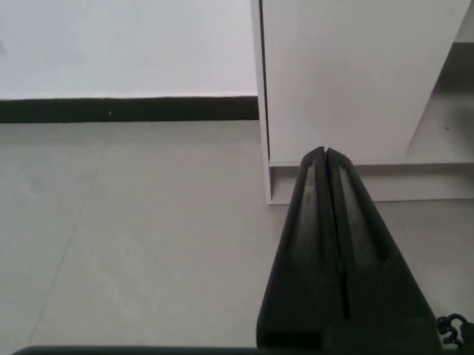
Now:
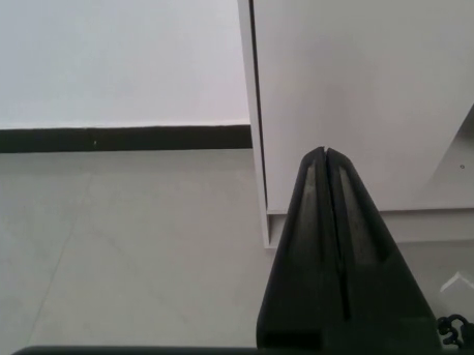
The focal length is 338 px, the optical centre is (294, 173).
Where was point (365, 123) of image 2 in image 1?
[357, 72]
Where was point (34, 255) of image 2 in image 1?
[58, 210]
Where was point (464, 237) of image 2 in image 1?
[450, 195]
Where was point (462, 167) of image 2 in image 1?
[446, 127]
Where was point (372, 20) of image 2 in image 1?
out of view
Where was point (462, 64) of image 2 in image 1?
[436, 16]
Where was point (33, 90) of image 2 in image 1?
[56, 61]
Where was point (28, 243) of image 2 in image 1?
[52, 201]
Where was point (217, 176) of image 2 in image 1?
[224, 143]
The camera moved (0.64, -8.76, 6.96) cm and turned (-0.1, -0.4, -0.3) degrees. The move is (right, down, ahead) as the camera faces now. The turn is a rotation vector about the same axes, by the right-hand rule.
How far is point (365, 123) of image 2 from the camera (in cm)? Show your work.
Same point in image 1: (357, 72)
Lens distortion: small
With the camera's turn undone = (357, 72) rotated by (0.1, 0.4, 0.3) degrees = (360, 72)
Parallax in y = 72 − 123 = -51 px
Pixels from centre = 72 − 173 = -101 px
Depth = (focal length × move down − pixels from centre × move ahead) ÷ parallax = (338 × (-8.76) − (-101) × 6.96) ÷ (-51) = (-2960.88 − (-702.96)) ÷ (-51) = -2257.92 ÷ (-51) = 44.3 cm
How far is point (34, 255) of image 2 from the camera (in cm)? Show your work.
Same point in image 1: (58, 210)
Lens distortion: small
With the camera's turn undone = (58, 210) rotated by (0.1, 0.4, 0.3) degrees = (61, 208)
Parallax in y = 208 − 255 = -47 px
Pixels from centre = 208 − 173 = 35 px
Depth = (focal length × move down − pixels from centre × move ahead) ÷ parallax = (338 × (-8.76) − 35 × 6.96) ÷ (-47) = (-2960.88 − 243.6) ÷ (-47) = -3204.48 ÷ (-47) = 68.2 cm
